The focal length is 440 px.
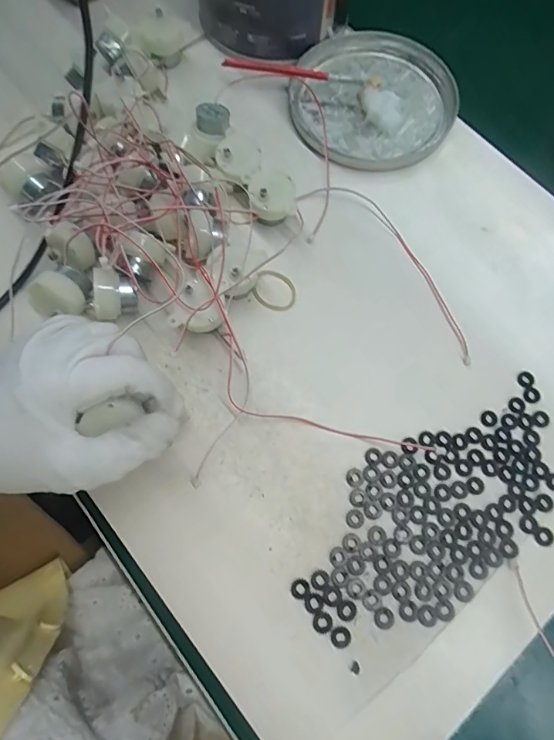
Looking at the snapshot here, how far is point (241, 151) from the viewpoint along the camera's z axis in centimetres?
30.6

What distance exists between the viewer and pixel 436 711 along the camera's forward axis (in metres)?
0.23

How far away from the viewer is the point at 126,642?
1.042 ft

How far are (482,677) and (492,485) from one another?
10.1 centimetres

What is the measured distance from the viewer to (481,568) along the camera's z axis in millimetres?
249

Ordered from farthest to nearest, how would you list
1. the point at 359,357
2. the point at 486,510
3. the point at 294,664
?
the point at 359,357 > the point at 486,510 > the point at 294,664

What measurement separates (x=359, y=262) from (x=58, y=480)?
0.23 m

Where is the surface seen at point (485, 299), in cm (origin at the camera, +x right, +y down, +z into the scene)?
(14.6, -4.9, 30.8)

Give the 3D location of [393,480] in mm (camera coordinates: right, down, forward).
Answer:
(70, 66, 263)

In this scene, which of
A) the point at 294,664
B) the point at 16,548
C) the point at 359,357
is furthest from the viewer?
the point at 16,548

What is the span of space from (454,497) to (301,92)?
325 mm

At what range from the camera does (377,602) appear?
24.1 centimetres

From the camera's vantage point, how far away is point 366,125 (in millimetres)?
349

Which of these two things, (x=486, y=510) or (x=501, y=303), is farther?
(x=501, y=303)

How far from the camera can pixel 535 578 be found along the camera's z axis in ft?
0.81

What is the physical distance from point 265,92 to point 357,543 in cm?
33.5

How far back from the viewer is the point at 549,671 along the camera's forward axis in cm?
23.5

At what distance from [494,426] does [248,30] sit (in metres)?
0.35

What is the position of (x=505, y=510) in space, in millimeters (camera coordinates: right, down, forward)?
(135, 83, 259)

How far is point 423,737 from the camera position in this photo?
0.738ft

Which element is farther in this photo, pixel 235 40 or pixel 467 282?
pixel 235 40

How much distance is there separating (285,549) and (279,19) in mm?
382

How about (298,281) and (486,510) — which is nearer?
(486,510)
